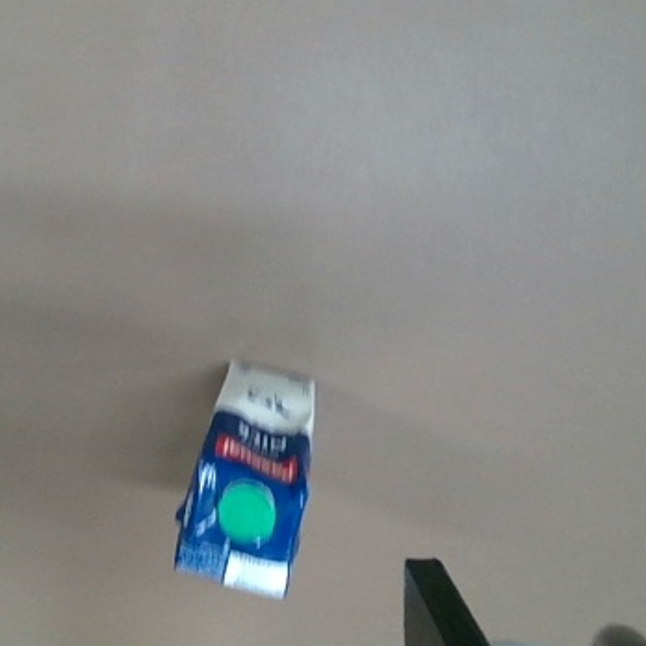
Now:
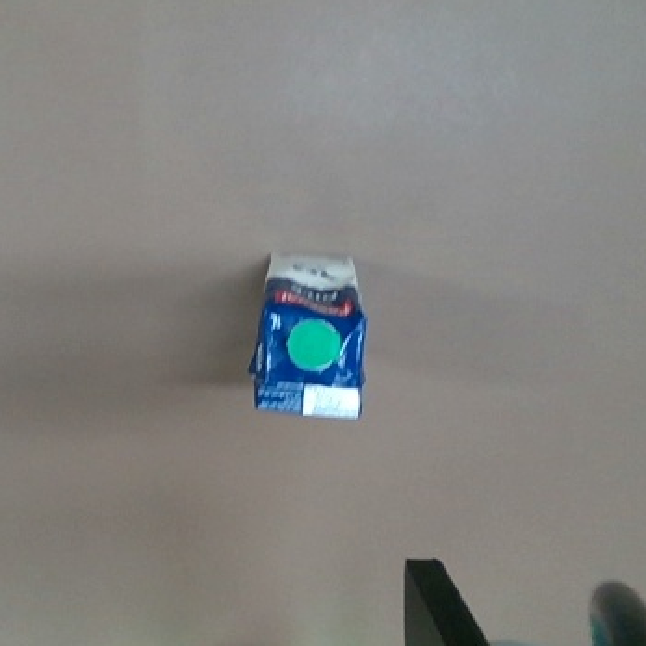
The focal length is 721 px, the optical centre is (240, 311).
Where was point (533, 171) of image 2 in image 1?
[522, 322]
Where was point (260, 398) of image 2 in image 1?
[181, 555]
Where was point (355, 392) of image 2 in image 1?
[283, 569]
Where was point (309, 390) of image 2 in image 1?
[234, 558]
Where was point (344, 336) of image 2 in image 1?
[281, 510]
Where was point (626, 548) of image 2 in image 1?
out of view
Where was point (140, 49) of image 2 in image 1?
[125, 123]
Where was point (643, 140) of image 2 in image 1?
[641, 309]
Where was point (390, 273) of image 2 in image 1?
[354, 402]
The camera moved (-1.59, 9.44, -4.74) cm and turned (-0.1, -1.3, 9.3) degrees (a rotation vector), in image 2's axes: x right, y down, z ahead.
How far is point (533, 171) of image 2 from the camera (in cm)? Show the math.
Match in image 1: (522, 322)
Lens distortion: small
Corrected for the turn = (522, 322) rotated by (0.1, 1.3, -9.3) degrees = (539, 273)
Disparity in y = 273 - 171 = 102 px
Pixels from centre = 273 - 311 = -38 px
Depth = (focal length * move down - pixels from centre * move ahead) / disparity = (721 * 9.44 - (-38) * (-4.74)) / 102 = (6806.24 - 180.12) / 102 = 6626.12 / 102 = 65.0 cm
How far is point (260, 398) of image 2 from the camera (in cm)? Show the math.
Match in image 1: (181, 555)
Lens distortion: small
Corrected for the turn = (181, 555) rotated by (0.1, 1.3, -9.3) degrees = (237, 558)
Disparity in y = 558 - 398 = 160 px
Pixels from centre = 558 - 311 = 247 px
Depth = (focal length * move down - pixels from centre * move ahead) / disparity = (721 * 9.44 - 247 * (-4.74)) / 160 = (6806.24 - (-1170.78)) / 160 = 7977.02 / 160 = 49.9 cm
